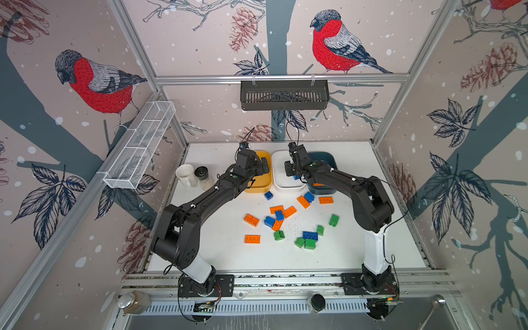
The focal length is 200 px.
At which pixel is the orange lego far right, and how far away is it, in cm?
(322, 200), 97.2 cm
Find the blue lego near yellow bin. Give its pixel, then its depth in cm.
(268, 195), 97.9 cm
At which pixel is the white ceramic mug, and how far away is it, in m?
(185, 172), 1.013 m
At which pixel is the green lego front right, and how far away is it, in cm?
(310, 243), 83.6 cm
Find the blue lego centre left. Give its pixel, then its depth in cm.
(269, 221), 88.6 cm
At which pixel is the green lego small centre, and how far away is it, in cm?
(320, 229), 86.0 cm
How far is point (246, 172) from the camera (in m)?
0.68
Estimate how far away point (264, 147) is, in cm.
130.4
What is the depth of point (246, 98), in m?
0.95
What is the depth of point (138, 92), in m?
0.87
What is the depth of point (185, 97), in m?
1.04
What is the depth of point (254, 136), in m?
1.25
